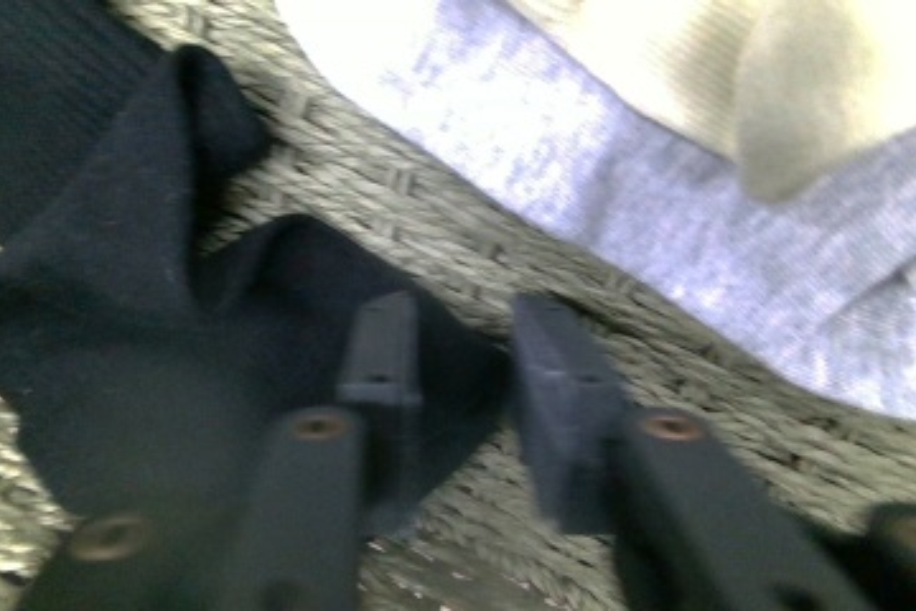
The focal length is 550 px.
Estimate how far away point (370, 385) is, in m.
0.07
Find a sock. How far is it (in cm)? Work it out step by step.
Position in the image: (148, 347)
Opposite edges: (2, 394), (265, 138)
Span in pixels = √((265 - 2)² + (394 - 138)²) = 367 px
Real span ≈ 7.6 cm
Depth = focal length × real span / span in pixels = 550 × 7.6 / 367 = 11.4 cm
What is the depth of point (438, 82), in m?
0.10
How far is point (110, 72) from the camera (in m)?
0.11
